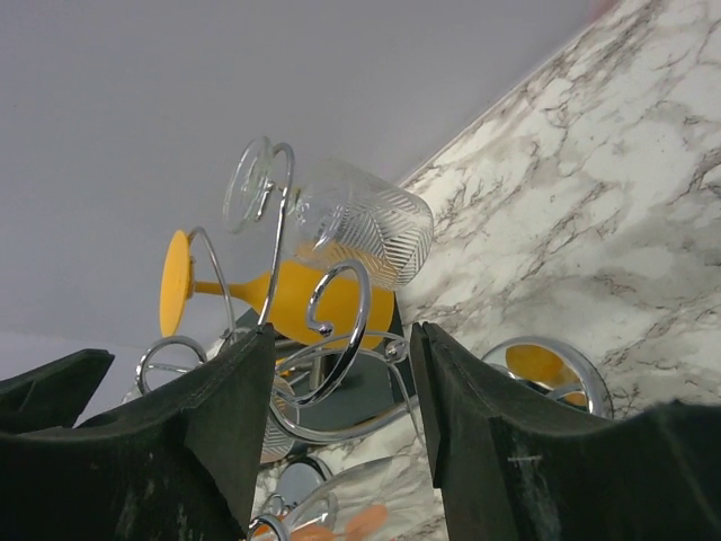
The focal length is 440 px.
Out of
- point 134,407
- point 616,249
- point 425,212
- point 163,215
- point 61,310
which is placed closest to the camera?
point 134,407

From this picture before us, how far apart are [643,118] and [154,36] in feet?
1.655

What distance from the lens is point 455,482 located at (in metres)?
0.089

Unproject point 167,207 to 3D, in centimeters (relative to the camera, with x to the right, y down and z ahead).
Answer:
(-30.1, -10.1, 67.2)

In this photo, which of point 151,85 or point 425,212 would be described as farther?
point 151,85

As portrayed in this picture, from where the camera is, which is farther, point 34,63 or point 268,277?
point 34,63

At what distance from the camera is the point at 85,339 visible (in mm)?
977

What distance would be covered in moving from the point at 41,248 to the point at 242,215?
0.654 metres

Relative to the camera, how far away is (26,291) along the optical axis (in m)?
0.798

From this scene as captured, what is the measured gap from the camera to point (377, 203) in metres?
0.251

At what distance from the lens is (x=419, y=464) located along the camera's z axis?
0.522 m

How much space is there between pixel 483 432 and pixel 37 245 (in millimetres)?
835

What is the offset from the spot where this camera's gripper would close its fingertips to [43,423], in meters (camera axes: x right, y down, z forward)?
(-0.166, 0.060, 0.084)

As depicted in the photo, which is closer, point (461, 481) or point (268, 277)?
point (461, 481)

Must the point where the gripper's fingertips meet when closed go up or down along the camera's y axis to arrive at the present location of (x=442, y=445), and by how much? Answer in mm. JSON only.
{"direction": "down", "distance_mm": 21}

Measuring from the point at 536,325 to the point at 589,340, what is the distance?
5.6 cm

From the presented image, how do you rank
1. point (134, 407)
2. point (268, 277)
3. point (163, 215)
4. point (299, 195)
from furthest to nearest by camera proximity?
point (163, 215) → point (268, 277) → point (299, 195) → point (134, 407)

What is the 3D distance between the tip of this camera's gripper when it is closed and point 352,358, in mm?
12

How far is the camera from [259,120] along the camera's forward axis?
0.563 m

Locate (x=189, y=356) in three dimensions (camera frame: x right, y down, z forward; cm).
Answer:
(-43.8, 20.8, 110.7)

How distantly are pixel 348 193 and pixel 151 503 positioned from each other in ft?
0.635

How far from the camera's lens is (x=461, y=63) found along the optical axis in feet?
1.749

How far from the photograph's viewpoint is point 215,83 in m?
0.513

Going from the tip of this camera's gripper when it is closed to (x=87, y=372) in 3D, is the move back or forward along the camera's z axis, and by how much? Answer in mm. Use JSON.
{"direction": "forward", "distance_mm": 82}

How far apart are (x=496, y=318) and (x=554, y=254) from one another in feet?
0.308

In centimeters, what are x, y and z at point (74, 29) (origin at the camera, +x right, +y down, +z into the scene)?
(-29.4, -24.8, 44.3)

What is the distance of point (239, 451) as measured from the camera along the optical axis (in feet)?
0.341
